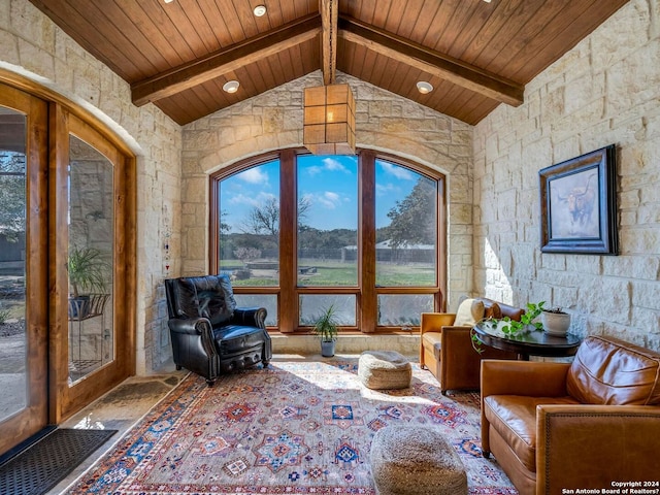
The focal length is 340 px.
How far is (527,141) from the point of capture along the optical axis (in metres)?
3.43

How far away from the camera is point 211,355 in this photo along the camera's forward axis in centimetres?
337

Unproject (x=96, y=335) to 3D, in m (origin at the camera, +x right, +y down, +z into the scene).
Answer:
(-2.20, 0.83, 3.21)

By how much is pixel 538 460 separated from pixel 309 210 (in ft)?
12.0

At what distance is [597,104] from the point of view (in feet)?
8.42

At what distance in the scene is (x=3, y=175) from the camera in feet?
7.66

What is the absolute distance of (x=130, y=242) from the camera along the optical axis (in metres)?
3.62

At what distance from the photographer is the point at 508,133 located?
12.3ft

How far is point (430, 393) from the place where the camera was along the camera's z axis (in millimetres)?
3258

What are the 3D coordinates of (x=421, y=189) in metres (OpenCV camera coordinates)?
(1.27, -0.81, 4.74)

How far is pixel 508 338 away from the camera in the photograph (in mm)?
2582

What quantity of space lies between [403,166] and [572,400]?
11.1 ft

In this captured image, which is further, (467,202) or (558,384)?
(467,202)

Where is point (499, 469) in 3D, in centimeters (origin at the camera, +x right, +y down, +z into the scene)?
(108, 141, 217)

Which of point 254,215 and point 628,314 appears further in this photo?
point 254,215

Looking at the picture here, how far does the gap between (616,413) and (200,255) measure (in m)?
4.24

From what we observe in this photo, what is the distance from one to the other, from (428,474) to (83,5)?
12.0 feet

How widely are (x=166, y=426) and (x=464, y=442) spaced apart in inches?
88.4

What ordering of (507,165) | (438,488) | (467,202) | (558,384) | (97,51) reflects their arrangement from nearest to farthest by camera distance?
(438,488) → (558,384) → (97,51) → (507,165) → (467,202)

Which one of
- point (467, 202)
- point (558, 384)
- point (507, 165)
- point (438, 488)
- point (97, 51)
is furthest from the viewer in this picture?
point (467, 202)

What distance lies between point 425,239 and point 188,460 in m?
3.67

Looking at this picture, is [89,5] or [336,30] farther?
[336,30]

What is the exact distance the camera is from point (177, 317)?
3.66 m
